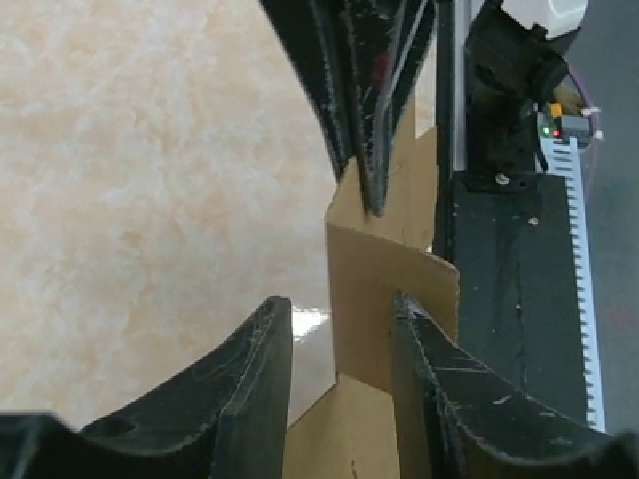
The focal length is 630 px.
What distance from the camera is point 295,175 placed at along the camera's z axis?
0.615 metres

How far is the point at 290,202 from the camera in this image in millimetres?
601

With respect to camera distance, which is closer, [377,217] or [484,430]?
[484,430]

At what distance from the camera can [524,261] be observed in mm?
577

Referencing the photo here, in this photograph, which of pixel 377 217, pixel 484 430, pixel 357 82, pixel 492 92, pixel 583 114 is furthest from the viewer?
pixel 583 114

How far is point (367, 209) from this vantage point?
0.723ft

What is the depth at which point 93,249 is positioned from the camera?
572mm

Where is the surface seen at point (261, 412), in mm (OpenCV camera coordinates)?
(-9, 26, 93)

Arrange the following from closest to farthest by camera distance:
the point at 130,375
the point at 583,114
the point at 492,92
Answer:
the point at 130,375 < the point at 492,92 < the point at 583,114

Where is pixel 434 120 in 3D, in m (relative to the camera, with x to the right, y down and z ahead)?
(0.121, -0.124, 0.652)

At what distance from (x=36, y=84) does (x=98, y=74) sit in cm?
6.4

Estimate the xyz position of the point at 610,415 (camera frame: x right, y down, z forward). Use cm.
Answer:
(24.4, 14.7, 51.7)

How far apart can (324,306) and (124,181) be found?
229mm

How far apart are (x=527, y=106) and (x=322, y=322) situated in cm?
29.2

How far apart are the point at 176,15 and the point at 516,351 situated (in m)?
0.508

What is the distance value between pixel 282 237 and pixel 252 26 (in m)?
0.266

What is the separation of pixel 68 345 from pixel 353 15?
1.466 feet

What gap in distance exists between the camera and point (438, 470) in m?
0.067

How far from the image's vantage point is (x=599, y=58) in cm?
69.3

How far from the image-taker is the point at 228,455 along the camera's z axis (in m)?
0.068

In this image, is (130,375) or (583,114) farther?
(583,114)

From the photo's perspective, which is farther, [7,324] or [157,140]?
[157,140]

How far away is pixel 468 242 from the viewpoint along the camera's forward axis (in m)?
0.586
